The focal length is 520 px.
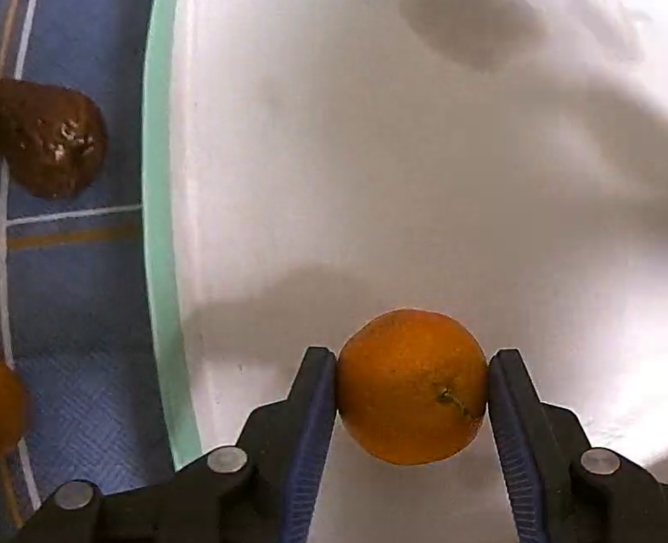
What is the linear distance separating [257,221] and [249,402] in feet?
0.176

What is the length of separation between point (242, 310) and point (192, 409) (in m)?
0.035

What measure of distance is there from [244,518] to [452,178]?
0.127 metres

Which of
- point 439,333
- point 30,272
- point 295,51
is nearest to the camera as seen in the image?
point 439,333

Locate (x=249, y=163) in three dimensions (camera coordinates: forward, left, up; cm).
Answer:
(16.0, 2.7, 3.3)

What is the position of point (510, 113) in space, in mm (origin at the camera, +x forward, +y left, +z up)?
(174, -63, 57)

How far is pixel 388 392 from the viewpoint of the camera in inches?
4.42

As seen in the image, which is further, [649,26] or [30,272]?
[649,26]

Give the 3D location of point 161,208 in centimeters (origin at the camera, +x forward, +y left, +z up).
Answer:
(13.2, 4.6, 1.6)

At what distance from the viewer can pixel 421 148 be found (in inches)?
6.59

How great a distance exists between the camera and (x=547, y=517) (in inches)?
2.70

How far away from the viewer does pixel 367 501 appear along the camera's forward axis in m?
0.145

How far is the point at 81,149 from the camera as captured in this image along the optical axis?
5.33 inches

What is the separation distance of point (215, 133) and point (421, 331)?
9.3 cm

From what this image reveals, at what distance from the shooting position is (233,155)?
0.525 feet

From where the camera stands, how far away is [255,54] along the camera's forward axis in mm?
167

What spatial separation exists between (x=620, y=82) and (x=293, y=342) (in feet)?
0.548

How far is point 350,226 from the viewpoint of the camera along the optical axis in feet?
0.525

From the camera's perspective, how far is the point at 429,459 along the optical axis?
0.118 m

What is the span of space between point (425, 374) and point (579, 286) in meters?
0.085

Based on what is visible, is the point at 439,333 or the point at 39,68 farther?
the point at 39,68

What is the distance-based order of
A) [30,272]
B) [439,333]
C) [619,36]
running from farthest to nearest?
[619,36], [30,272], [439,333]

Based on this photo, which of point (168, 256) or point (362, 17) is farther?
point (362, 17)
